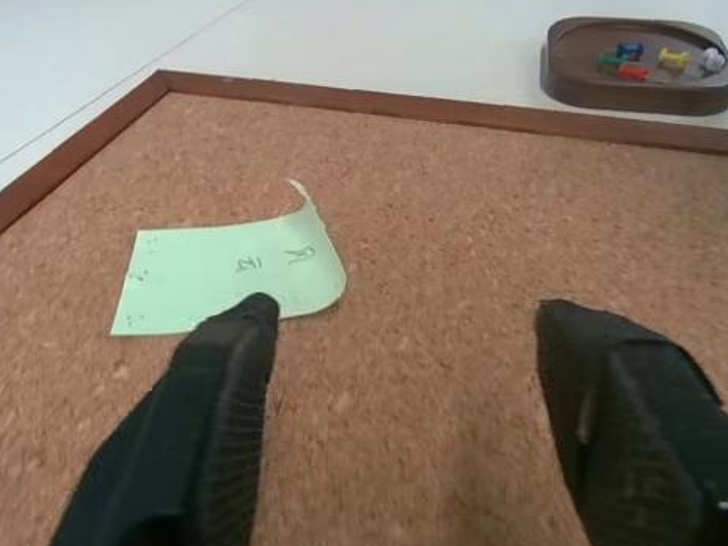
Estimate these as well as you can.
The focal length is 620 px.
**Question:** How far from the camera would you say the point at [96, 269] is? Roughly is fine. Spell it out.
**Answer:** Eight inches.

**Question:** i need the depth for the point at [670, 159]
Roughly is fine. Spell it out.
**Answer:** Nine inches.

**Question:** As seen in the photo, which lies farther from the camera: the pushpins at [667, 57] or the point at [22, 258]?
**Answer:** The pushpins at [667, 57].

**Question:** Let me know the depth of the point at [61, 341]. Roughly is fine. Spell it out.
**Answer:** Seven inches.

**Question:** Nearer to camera: the point at [13, 502], or the point at [292, 251]?
**Answer:** The point at [13, 502].

**Question:** What's the range from the camera to the point at [121, 275]? Roughly is fine. Spell it out.
**Answer:** Eight inches.

